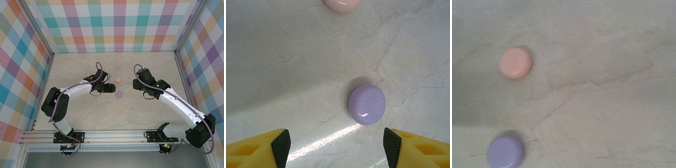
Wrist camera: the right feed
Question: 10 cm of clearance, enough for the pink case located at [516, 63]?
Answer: Yep.

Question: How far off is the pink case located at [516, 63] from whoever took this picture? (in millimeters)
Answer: 310 mm.

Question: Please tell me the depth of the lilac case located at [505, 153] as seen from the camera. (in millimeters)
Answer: 277 mm.

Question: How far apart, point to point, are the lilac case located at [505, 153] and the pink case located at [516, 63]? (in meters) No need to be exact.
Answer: 0.13 m.

